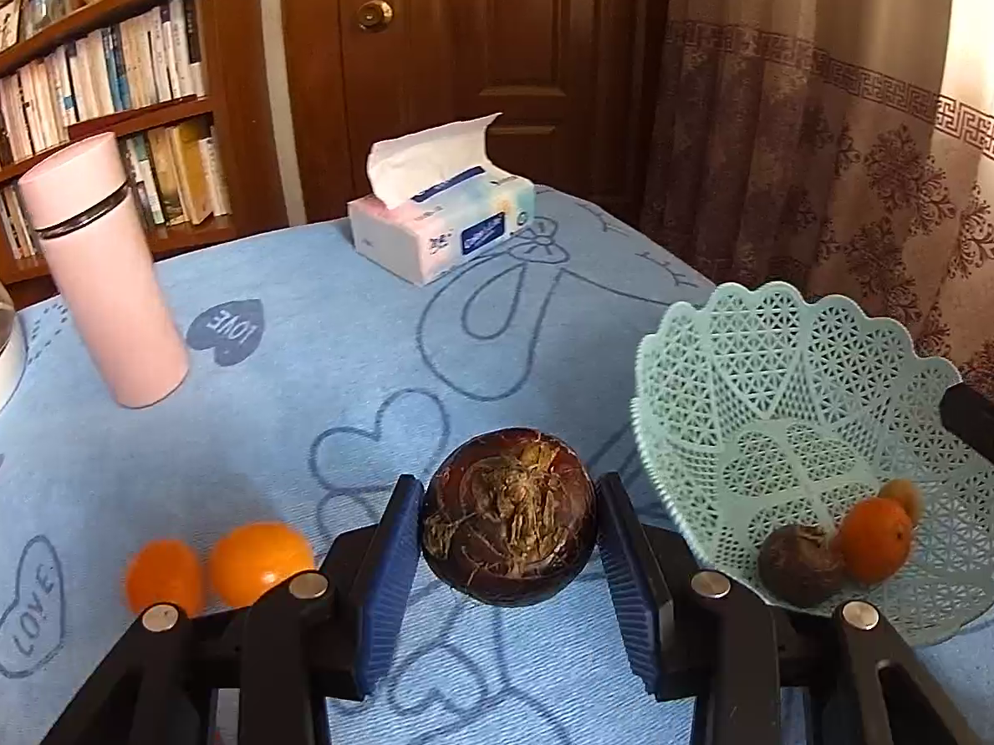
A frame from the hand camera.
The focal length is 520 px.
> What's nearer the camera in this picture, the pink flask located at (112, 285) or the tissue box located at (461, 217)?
The pink flask
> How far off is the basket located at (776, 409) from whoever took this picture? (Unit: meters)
Approximately 0.266 m
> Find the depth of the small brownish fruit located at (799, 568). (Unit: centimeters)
Approximately 16.6 cm
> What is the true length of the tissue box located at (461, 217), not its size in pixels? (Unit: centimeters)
Approximately 14.9 cm
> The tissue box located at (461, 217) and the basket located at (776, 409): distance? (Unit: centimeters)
Approximately 24.9 cm
